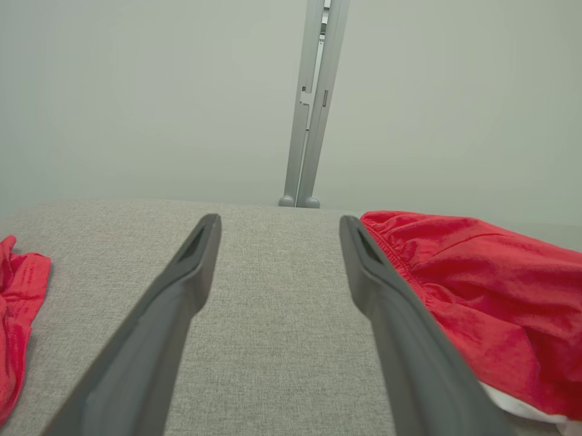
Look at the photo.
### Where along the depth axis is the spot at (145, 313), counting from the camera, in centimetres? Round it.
I'd estimate 7 centimetres.

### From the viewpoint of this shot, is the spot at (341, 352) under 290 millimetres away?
Yes

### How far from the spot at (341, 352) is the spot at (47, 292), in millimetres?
It comes to 254 millimetres.

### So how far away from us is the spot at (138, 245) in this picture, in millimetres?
Roughly 311 millimetres from the viewpoint.

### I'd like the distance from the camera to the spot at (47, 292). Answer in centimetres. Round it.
The spot at (47, 292) sits about 24 centimetres away.

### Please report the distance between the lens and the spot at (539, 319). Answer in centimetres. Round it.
Approximately 21 centimetres.

